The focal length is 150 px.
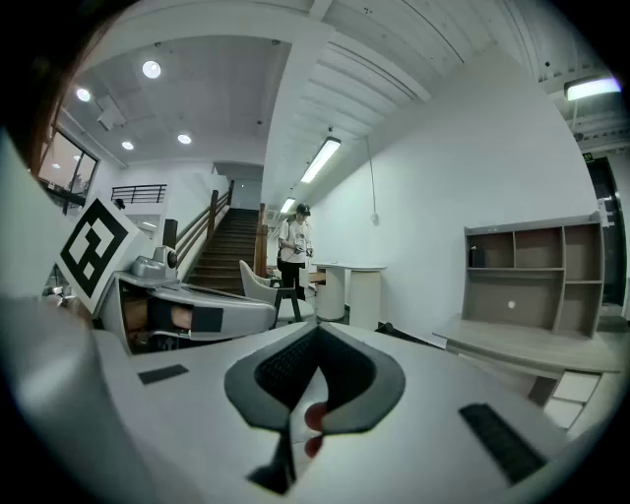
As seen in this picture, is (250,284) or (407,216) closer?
(250,284)

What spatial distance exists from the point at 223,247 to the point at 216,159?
289.1 centimetres

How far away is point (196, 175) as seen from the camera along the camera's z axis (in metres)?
2.383

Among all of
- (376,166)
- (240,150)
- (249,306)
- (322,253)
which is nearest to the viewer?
(249,306)

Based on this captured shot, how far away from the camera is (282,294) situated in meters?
0.869

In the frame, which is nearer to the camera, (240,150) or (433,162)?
(433,162)

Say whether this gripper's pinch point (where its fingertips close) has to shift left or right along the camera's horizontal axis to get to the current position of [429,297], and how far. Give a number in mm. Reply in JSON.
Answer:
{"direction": "right", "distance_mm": 943}

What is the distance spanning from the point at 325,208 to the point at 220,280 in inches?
98.15

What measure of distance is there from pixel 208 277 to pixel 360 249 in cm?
273.9

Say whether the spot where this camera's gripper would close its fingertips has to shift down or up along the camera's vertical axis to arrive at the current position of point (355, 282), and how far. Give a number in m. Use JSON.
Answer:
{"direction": "down", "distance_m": 0.214}

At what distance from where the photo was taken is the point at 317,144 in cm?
203.9

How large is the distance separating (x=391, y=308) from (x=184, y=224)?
3.405 m

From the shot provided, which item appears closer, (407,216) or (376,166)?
(407,216)

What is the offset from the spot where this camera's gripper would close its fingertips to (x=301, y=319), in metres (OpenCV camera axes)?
(-0.107, 0.385, 0.812)

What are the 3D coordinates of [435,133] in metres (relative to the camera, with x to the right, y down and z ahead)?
(1.053, -1.078, 0.926)

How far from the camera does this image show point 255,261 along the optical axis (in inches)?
80.16

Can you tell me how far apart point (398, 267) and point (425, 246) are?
0.358m

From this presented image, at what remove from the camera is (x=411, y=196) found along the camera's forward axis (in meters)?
1.252

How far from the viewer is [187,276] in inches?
85.46

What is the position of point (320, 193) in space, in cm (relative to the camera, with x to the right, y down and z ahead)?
(2.7, -130.7, 318.3)

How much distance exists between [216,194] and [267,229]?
2.789 meters

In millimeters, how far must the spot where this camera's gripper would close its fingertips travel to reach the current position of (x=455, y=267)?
1295

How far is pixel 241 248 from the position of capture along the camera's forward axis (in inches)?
128.30

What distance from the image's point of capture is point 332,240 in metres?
2.657

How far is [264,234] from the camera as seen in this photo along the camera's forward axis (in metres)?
2.052

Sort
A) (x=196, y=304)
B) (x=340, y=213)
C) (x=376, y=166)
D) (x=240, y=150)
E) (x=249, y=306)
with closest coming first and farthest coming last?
(x=196, y=304), (x=249, y=306), (x=376, y=166), (x=340, y=213), (x=240, y=150)

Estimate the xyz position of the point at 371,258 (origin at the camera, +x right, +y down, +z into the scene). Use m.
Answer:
(0.639, 0.076, 1.764)
